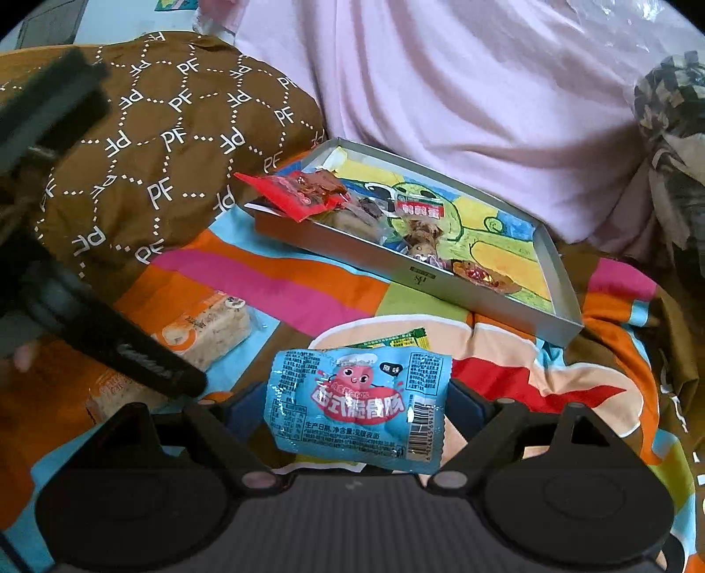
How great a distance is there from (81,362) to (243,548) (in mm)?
219

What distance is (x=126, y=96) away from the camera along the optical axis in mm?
262

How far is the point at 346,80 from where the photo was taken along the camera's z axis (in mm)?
429

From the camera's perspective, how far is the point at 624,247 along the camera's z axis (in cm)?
41.3

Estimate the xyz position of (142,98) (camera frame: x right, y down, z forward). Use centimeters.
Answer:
(-25.6, -25.3, 27.4)

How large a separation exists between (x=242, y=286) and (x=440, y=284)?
172 millimetres

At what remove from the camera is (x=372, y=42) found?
0.40 meters

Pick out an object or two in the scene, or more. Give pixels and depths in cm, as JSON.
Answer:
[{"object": "shiny light-blue plastic pouch", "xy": [357, 405], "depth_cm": 13.6}, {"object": "pale pink draped cloth", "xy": [463, 88], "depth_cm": 40.2}]

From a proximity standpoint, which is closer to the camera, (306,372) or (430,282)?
(306,372)

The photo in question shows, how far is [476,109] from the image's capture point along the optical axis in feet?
1.34

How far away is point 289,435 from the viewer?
134mm

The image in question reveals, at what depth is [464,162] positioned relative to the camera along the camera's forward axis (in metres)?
0.45

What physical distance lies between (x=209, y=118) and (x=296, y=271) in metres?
0.22

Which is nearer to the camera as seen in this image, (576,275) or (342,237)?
(342,237)

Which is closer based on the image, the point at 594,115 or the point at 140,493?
the point at 140,493

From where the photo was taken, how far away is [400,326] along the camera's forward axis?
27.3 centimetres

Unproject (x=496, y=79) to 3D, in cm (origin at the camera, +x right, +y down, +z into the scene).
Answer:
(22.8, -36.4, 39.2)

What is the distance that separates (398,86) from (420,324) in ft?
1.27
